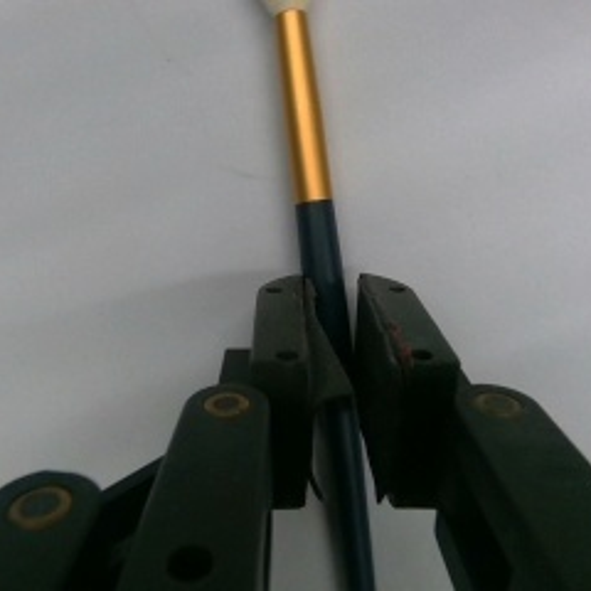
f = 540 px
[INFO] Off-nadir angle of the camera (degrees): 4°
